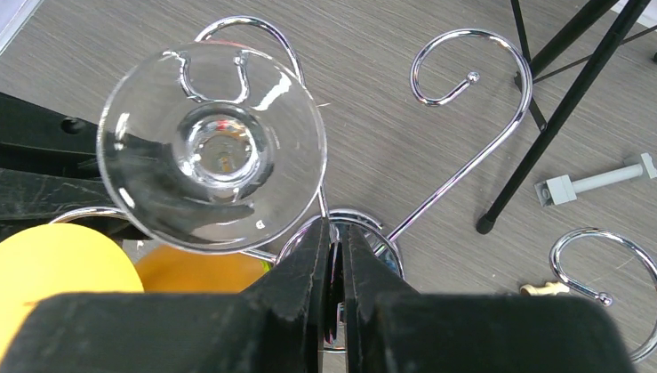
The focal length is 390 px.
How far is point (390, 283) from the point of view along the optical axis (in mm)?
86

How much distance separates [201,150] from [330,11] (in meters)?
0.479

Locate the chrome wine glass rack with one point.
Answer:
(471, 71)

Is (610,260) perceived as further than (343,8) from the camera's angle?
No

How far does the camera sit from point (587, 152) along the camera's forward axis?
1.608 feet

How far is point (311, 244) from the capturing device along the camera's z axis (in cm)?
11.8

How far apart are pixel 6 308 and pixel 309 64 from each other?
44.9 cm

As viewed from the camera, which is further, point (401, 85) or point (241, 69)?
point (401, 85)

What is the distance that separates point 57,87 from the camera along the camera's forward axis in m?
0.537

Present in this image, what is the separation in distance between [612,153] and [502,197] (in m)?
0.193

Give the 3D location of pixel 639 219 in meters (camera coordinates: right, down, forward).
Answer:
(0.398, 0.042, 0.472)

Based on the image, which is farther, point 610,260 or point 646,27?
point 646,27

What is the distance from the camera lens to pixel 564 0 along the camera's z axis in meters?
0.529

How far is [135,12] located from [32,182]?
18.82 inches

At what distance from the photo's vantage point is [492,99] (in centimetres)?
50.9

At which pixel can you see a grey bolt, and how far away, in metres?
(596,182), 0.460 metres

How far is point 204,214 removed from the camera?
121 millimetres

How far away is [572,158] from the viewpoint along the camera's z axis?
0.489 m

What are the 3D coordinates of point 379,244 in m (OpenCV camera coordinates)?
(0.063, 0.071, 0.474)
